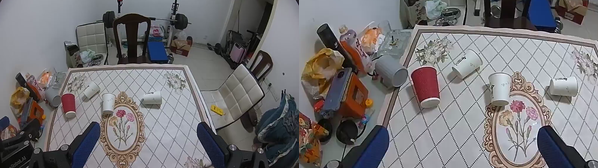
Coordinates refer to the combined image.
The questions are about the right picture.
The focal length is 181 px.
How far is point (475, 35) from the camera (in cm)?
74.2
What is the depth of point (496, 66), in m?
0.638
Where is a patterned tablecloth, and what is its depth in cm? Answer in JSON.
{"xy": [460, 154], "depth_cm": 46.2}
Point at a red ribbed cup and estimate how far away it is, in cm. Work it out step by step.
Pixel: (425, 86)
Opposite edges: (422, 66), (428, 108)
Apparent size = sqrt((428 - 422)^2 + (108 - 66)^2) = 42 px
Actual size ≈ 12.9 cm
Distance = focal length * actual size / apparent size = 181 * 12.9 / 42 = 55.6 cm
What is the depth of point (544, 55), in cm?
65.9
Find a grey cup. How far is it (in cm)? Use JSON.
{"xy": [391, 70], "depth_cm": 55.9}
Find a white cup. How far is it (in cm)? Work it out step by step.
Pixel: (499, 88)
Opposite edges: (499, 72), (499, 106)
Apparent size = 106 - 72 = 34 px
Actual size ≈ 10.1 cm
Distance = focal length * actual size / apparent size = 181 * 10.1 / 34 = 53.8 cm
